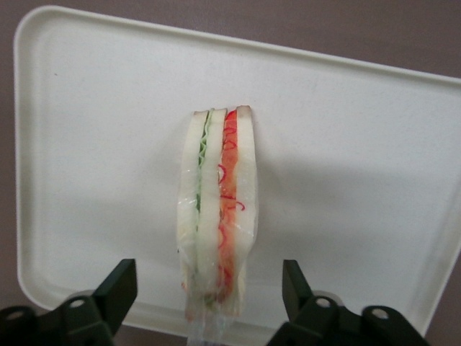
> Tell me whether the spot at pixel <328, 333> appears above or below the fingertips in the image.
below
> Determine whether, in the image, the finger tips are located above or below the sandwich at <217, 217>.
below
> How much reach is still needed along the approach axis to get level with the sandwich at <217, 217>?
0.5 cm
